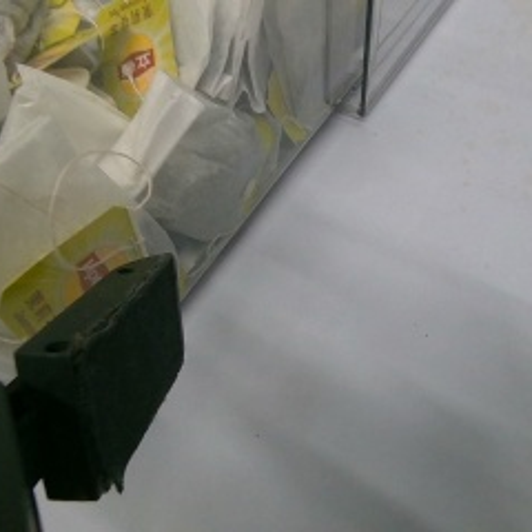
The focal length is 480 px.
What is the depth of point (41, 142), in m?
0.085
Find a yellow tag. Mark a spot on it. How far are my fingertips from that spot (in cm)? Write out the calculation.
Where the fingertips would meet: pixel (367, 293), depth ≈ 11.2 cm
Yellow tag: pixel (103, 247), depth ≈ 9.8 cm
Forward = object depth − fingertip depth = 9.8 − 11.2 = -1.4 cm
Right of the fingertips ≈ -5.5 cm
Down from the fingertips ≈ -1.0 cm
Total distance = √(forward² + right² + down²) = √((-1.4)² + (-5.5)² + (-1.0)²) = 5.8 cm
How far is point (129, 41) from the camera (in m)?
0.126
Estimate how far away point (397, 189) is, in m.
0.163
